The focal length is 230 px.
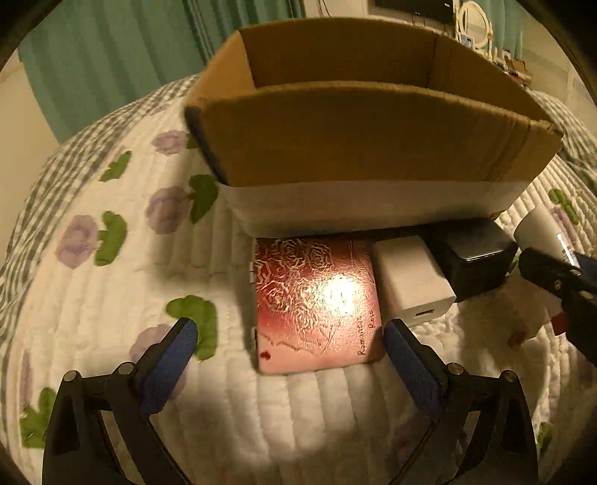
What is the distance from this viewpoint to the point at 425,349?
7.6cm

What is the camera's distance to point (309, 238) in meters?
0.127

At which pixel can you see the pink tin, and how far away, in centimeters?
(317, 302), 11.2 centimeters

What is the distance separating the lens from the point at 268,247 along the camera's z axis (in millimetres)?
122

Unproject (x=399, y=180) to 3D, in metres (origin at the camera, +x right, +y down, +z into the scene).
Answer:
(0.049, -0.033, 0.090)

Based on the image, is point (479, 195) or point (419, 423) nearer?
point (419, 423)

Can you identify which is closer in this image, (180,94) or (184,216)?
(184,216)

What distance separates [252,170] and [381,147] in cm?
5.0

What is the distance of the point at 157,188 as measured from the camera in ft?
0.552

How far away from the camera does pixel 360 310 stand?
11.2cm

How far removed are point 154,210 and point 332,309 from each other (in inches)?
5.94

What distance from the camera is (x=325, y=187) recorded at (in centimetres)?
9.4

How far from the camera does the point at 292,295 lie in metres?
0.112

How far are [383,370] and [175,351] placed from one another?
98 millimetres

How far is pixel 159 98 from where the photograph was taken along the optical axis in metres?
0.282

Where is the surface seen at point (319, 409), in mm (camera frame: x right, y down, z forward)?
(13, 72, 89)

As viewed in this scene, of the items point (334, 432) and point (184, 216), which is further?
point (184, 216)

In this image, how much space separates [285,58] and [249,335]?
0.243 meters
